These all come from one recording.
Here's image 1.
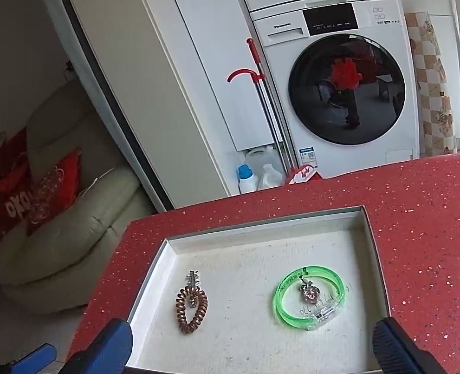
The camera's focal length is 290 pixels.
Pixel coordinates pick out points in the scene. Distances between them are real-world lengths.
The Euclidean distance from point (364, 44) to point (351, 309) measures 107.3 cm.
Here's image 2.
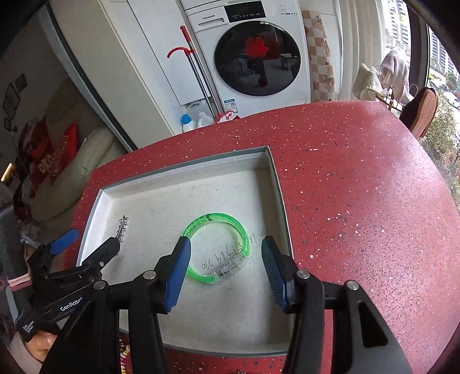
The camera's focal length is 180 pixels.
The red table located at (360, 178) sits 17.8 cm from the camera.
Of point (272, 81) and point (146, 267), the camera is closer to point (146, 267).
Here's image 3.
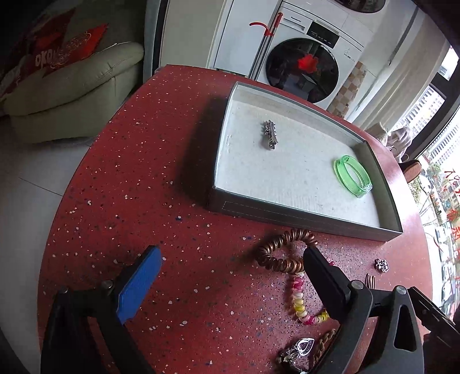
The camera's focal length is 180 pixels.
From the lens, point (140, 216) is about 14.0 cm away.
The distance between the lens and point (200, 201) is 16.2 cm.
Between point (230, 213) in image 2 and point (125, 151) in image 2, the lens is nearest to point (230, 213) in image 2.
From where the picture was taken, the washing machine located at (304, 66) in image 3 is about 83.4 cm away.
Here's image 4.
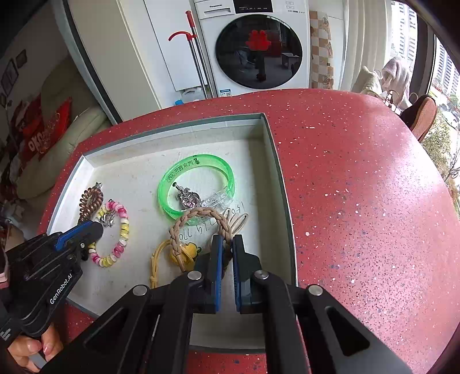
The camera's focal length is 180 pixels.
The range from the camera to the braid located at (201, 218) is 15.2 cm.
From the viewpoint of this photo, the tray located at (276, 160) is 13.6 cm away.
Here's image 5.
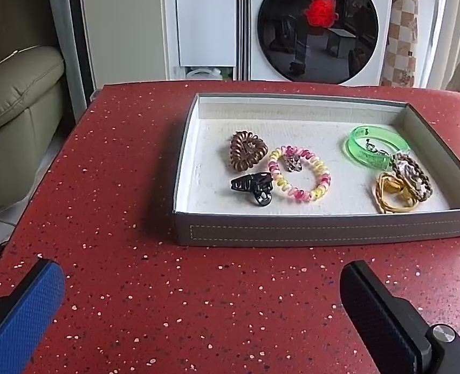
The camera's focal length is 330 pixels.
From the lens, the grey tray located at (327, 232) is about 25.0 cm away.
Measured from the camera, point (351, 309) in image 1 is 25.0 cm away.
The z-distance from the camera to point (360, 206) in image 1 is 32.9 cm.
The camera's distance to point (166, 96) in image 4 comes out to 86.2 cm.
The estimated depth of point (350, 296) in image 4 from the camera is 9.8 cm.
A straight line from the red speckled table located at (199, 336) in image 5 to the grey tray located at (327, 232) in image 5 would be 12.3 cm long.
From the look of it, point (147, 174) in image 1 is 117.0 cm from the camera.
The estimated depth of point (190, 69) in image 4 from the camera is 86.7 cm.
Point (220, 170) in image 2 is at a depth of 23.3 cm.
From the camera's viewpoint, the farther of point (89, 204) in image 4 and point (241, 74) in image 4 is point (241, 74) in image 4.
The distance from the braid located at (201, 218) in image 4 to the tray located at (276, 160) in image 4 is 8.0 cm.
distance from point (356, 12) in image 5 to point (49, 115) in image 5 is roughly 119.6 cm
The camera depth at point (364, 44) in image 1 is 95.1 cm.
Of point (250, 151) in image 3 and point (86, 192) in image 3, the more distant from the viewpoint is point (250, 151) in image 3.
